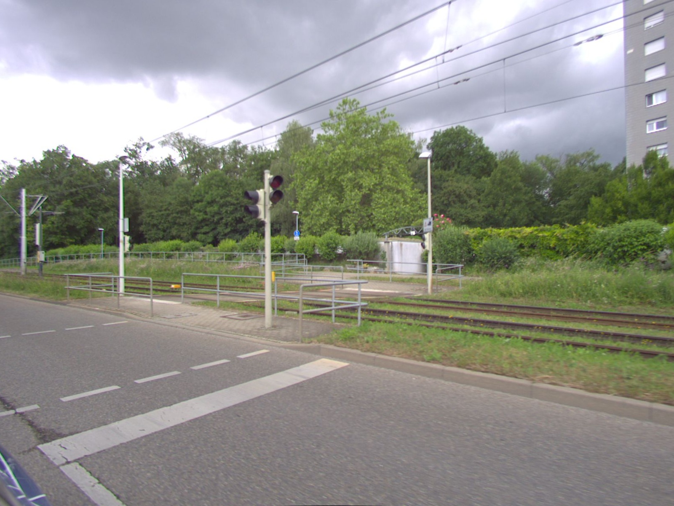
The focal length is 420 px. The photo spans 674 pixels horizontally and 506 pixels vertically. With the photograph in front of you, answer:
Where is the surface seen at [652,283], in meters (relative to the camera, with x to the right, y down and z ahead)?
(8.79, 0.83, 11.75)

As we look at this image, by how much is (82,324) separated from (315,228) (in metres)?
38.2

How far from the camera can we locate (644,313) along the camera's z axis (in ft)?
37.4

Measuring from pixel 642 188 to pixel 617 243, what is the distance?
24621 mm

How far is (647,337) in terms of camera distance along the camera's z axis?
8235 millimetres

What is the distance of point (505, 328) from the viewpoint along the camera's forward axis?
9109 mm

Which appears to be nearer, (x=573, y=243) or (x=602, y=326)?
(x=602, y=326)

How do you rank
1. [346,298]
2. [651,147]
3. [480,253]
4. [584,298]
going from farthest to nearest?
[651,147]
[480,253]
[346,298]
[584,298]

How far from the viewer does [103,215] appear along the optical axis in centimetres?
7065

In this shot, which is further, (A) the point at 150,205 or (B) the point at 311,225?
(A) the point at 150,205

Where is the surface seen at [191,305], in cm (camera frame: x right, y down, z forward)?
(-449, 155, 1296)

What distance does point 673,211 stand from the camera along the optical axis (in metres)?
32.6

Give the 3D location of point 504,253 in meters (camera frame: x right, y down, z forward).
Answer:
(8.11, 0.00, 20.43)

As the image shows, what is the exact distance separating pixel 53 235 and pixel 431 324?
232 feet

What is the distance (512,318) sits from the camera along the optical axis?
10986 millimetres

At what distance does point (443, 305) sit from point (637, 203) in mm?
29915

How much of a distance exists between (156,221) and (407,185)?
152 ft

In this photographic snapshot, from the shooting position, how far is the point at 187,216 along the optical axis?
7090cm

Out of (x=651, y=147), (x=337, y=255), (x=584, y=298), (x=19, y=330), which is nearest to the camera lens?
(x=19, y=330)

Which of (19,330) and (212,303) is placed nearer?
(19,330)

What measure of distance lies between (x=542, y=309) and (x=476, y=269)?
9.12 m

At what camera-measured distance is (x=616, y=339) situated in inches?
306

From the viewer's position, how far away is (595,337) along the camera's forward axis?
7998 mm
